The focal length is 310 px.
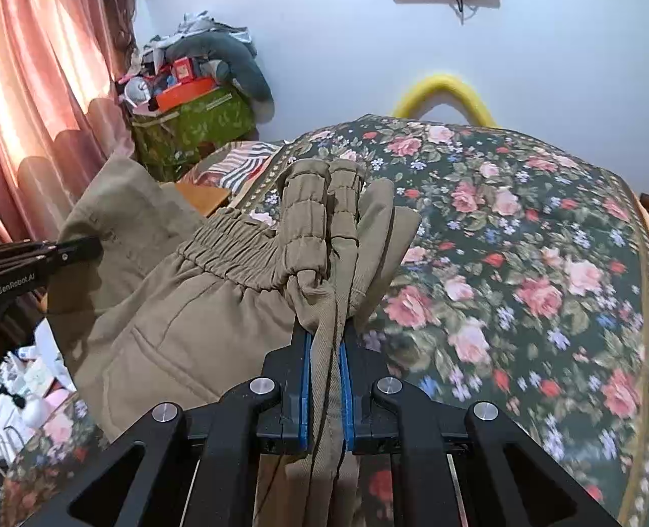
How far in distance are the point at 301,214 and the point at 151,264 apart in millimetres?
175

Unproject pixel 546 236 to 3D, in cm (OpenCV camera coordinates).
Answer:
(31.0, -3.5, 35.3)

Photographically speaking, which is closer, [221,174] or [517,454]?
[517,454]

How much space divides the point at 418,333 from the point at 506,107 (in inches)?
46.24

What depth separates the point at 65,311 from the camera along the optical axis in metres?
0.196

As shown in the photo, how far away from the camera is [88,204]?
0.203 m

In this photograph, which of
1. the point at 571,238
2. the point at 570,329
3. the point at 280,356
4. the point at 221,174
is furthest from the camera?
the point at 221,174

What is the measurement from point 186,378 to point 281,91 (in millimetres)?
1562

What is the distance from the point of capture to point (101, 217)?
211 mm

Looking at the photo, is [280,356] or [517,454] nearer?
[517,454]

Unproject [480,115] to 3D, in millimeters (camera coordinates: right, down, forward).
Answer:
(631, -585, 1033)

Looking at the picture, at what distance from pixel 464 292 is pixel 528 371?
0.367 feet

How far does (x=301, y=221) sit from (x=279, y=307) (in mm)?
42

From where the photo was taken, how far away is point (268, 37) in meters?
1.185

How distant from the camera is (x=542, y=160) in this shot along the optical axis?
421 mm

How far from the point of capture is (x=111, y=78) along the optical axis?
121.0cm

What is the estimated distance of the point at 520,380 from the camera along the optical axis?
0.241 m

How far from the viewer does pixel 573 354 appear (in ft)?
0.796

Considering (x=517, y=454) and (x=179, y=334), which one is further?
(x=179, y=334)

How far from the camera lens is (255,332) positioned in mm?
141

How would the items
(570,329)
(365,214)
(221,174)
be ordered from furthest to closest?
(221,174) → (570,329) → (365,214)

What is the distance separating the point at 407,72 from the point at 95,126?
1592 mm

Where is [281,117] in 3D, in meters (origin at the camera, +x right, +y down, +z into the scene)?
(-0.225, -0.772, 1.510)
